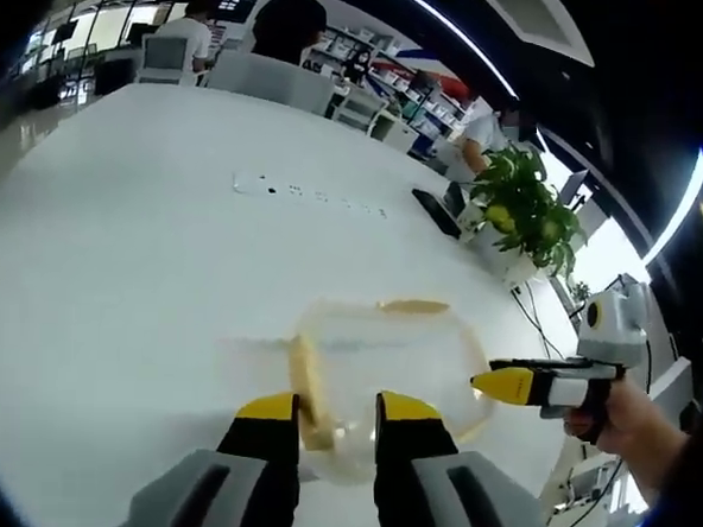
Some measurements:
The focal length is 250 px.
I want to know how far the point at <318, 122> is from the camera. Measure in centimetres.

Somewhere near 69.9cm.

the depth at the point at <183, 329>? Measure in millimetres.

It's 152mm away.

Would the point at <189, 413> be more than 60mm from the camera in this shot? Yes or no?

yes

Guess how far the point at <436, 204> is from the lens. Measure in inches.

The depth is 25.6in.

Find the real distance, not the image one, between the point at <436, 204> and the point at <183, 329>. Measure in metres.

About 0.647m, straight-line.

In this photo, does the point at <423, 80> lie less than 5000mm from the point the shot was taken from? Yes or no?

yes

